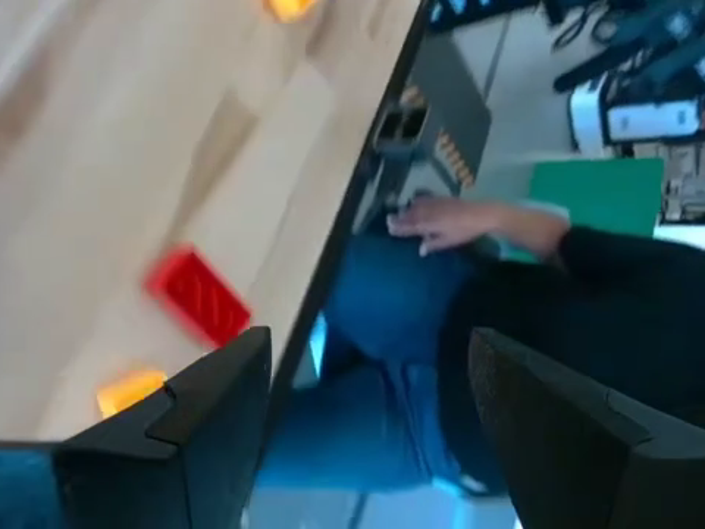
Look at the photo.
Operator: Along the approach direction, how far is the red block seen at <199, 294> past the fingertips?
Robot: 0.157 m
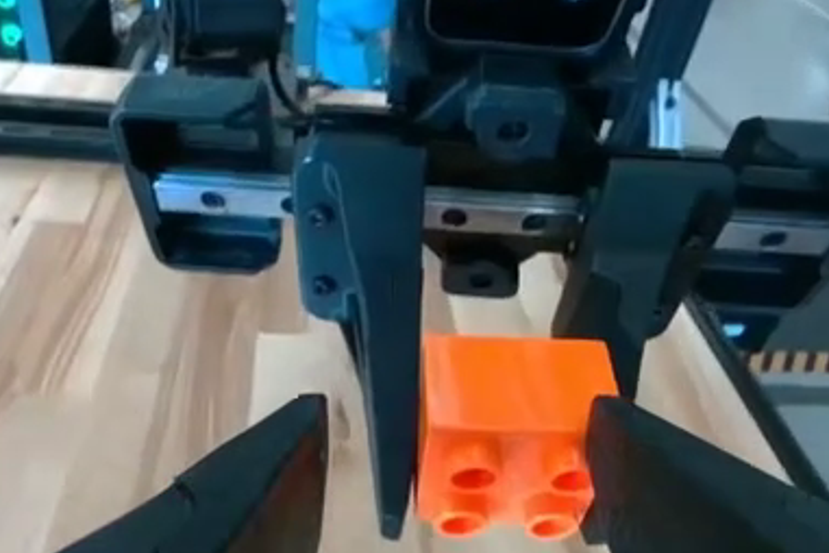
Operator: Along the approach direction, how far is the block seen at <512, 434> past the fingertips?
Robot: 0.006 m
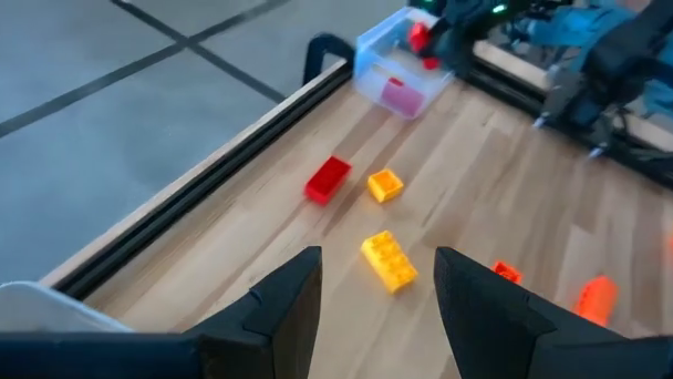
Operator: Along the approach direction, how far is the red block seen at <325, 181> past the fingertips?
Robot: 0.329 m
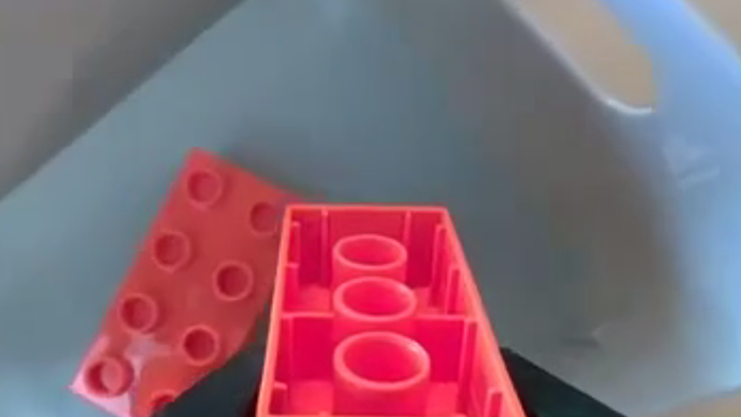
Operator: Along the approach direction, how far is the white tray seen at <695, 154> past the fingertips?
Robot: 0.019 m
